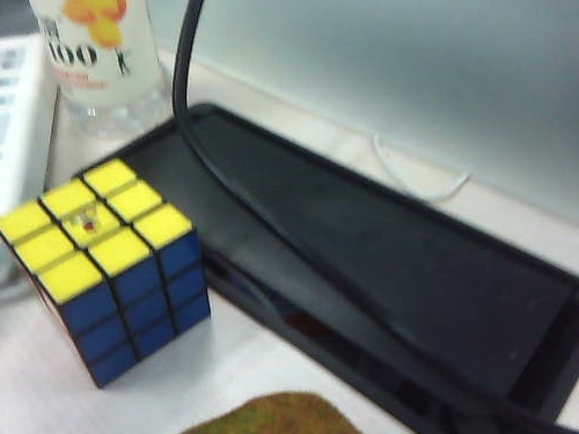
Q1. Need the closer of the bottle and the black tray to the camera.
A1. the black tray

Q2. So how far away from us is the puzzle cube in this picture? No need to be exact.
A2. 182 mm

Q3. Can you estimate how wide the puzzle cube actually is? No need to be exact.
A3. 57 mm

